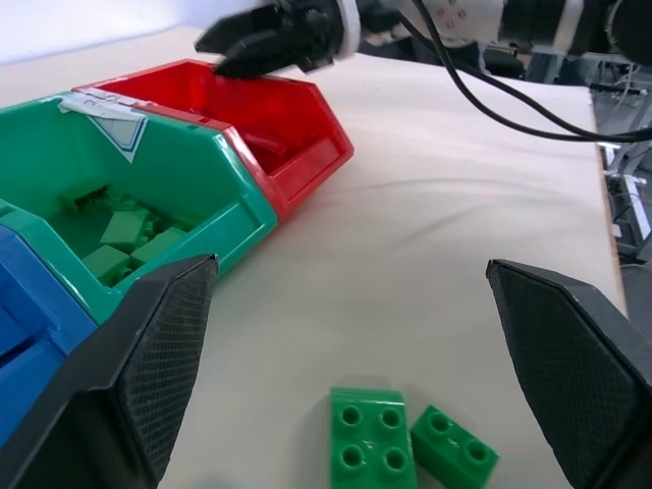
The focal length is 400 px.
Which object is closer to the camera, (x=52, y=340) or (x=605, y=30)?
(x=52, y=340)

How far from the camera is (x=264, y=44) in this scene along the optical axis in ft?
0.978

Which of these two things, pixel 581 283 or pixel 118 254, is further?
pixel 118 254

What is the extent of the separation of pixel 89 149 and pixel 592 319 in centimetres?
30.8

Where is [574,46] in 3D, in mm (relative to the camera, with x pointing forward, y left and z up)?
(298, -187, 151)

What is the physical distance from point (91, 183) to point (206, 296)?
0.804 feet

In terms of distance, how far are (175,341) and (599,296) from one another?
7.8cm

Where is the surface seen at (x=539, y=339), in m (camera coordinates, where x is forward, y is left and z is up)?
(0.079, -0.042, -0.019)

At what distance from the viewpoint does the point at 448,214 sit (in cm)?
31.2

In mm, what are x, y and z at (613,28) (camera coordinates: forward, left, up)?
(277, -202, 153)

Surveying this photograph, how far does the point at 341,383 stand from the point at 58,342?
0.393 feet

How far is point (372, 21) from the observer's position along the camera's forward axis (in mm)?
319

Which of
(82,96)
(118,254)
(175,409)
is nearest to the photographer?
(175,409)

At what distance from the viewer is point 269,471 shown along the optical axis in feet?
0.520

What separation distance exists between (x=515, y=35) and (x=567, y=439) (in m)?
0.326

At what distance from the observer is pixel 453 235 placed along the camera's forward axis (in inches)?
11.43

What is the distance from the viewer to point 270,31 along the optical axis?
30.8 centimetres

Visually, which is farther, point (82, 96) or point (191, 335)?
point (82, 96)

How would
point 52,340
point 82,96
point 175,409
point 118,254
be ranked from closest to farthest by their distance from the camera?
point 175,409, point 52,340, point 118,254, point 82,96

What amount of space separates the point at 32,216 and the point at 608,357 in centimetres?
18.8

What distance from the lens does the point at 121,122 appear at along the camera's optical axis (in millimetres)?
259

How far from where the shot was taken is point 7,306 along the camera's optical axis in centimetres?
16.6

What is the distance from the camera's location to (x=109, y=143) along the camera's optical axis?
0.895ft
